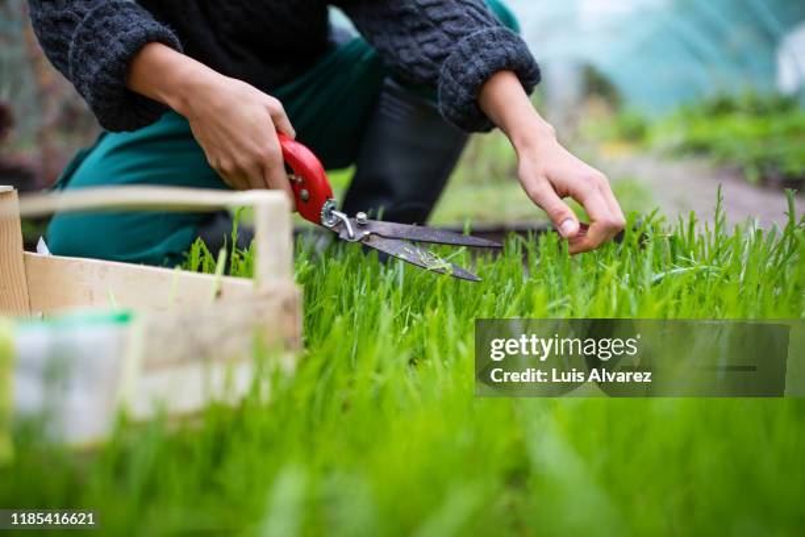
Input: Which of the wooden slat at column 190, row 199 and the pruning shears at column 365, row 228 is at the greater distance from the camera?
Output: the pruning shears
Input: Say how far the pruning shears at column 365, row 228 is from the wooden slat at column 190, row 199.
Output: 339 mm
